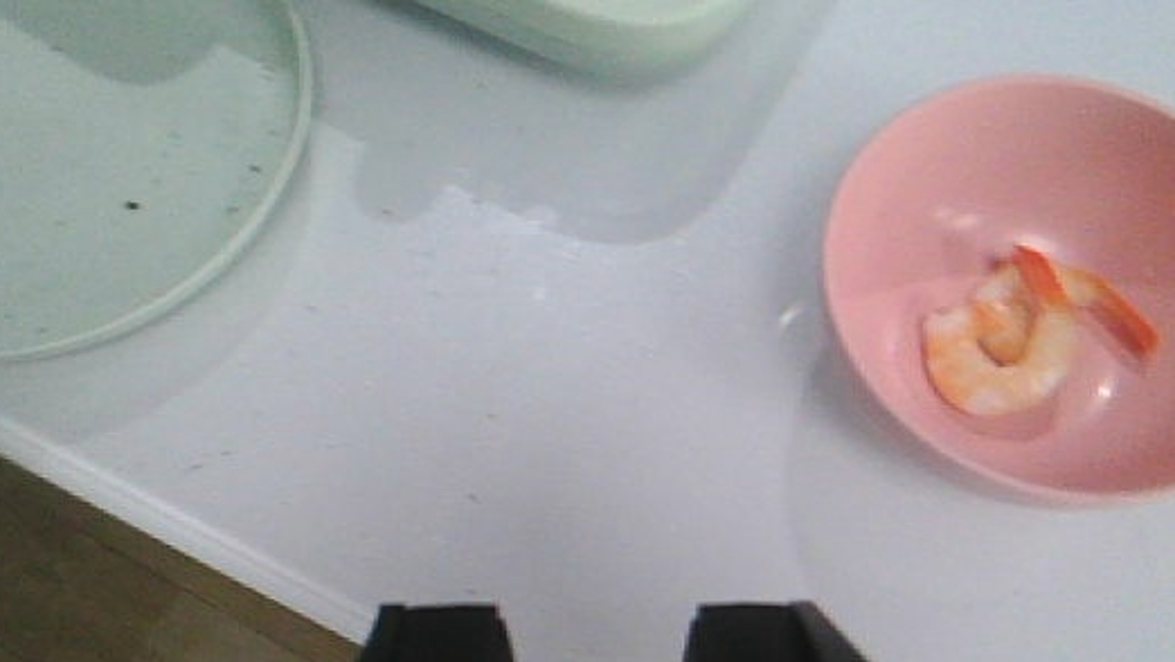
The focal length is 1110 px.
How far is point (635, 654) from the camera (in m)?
0.325
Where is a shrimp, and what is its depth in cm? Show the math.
Location: (973, 381)
Endpoints: (939, 392), (1067, 297)
Size in pixels = √((1067 − 939)² + (392 − 297)²) = 159 px
Real size ≈ 4.7 cm
Distance = focal length × real size / size in pixels = 1110 × 4.7 / 159 = 32.8 cm
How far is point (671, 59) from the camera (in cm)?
35.9
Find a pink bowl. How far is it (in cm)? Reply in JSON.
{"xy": [1072, 167], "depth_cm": 34.6}
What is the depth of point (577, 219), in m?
0.380
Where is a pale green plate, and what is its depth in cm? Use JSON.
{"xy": [88, 66], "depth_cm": 39.4}
